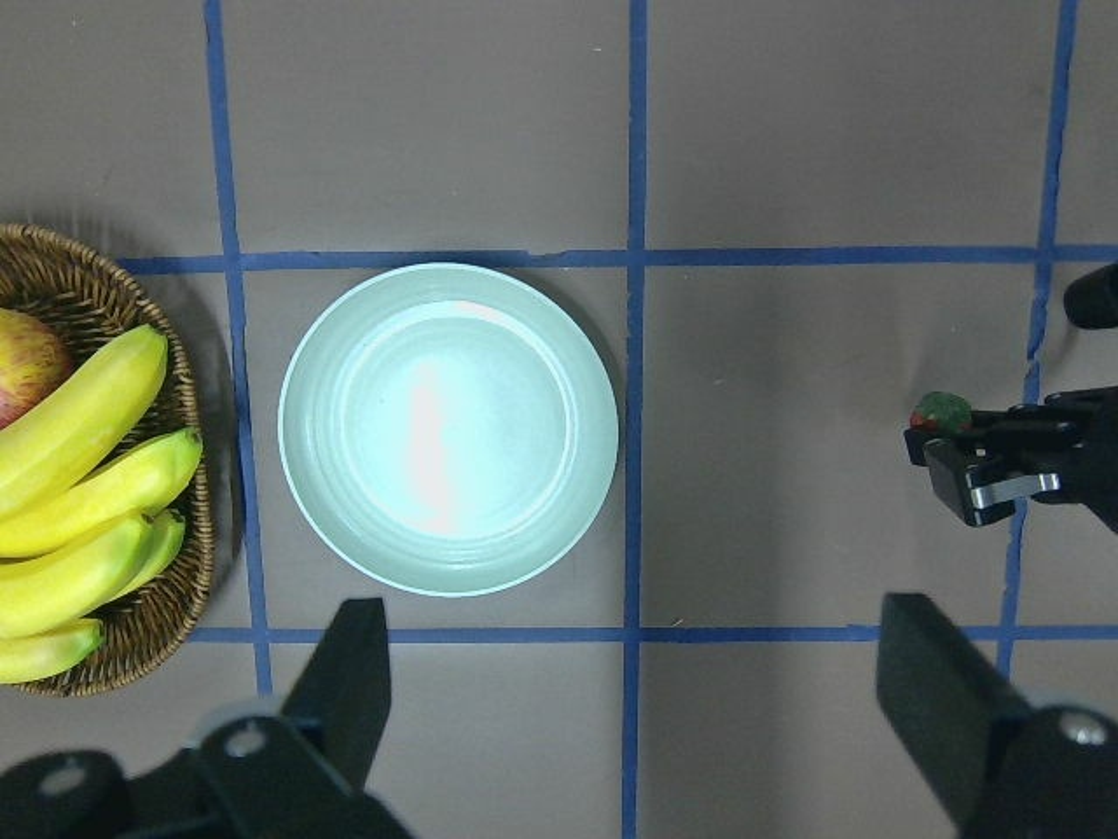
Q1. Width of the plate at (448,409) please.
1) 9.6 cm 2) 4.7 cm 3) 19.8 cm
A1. 3

